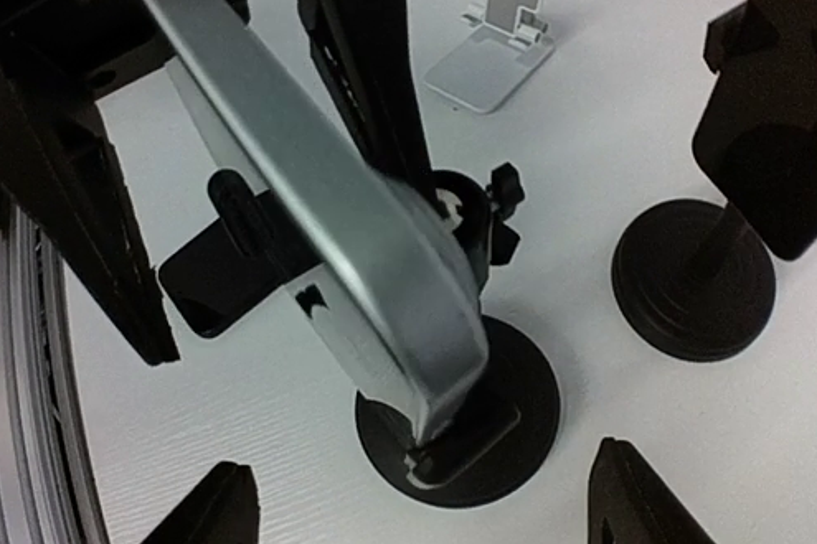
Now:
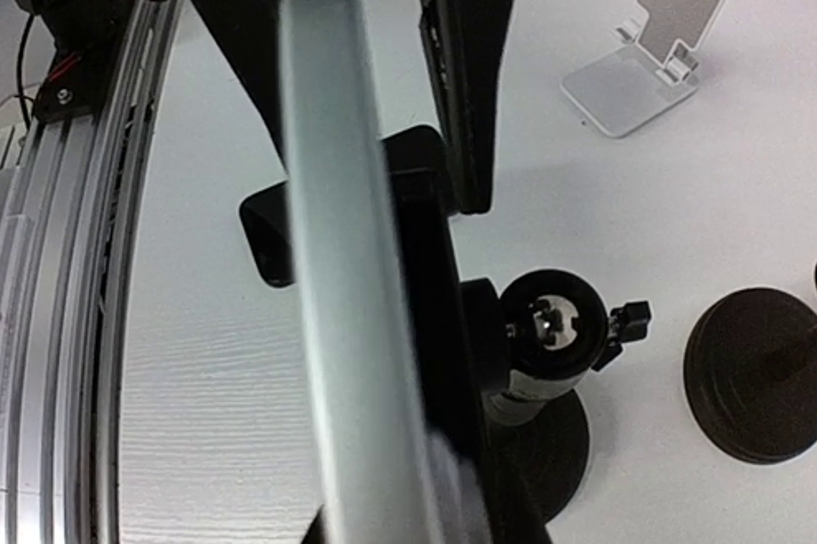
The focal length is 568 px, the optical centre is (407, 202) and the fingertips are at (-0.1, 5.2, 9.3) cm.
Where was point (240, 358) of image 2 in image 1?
[196, 413]
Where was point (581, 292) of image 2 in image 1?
[461, 185]
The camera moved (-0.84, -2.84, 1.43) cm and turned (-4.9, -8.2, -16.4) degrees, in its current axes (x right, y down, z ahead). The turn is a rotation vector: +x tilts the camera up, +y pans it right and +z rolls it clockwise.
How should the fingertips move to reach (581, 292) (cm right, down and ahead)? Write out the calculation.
In image 1: (461, 185)
Lens distortion: small
Without the rotation = (461, 185) rotated by (4.9, 8.2, 16.4) degrees = (554, 164)
Parallax in y = 164 − 292 = -128 px
Pixels from centre = 164 − 202 = -38 px
Depth = (focal length × move down − pixels from centre × move ahead) / parallax = (568 × (-2.84) − (-38) × 1.43) / (-128) = (-1613.12 − (-54.34)) / (-128) = -1558.78 / (-128) = 12.2 cm
Right of the camera ≈ 3.9 cm
Down from the camera ≈ 2.0 cm
From the fingertips = (right, down, depth) − fingertips = (3.9, 2.0, 12.2) − (-0.1, 5.2, 9.3) = (4.0, -3.2, 2.9) cm
If I closed now, would that point be between the fingertips? no
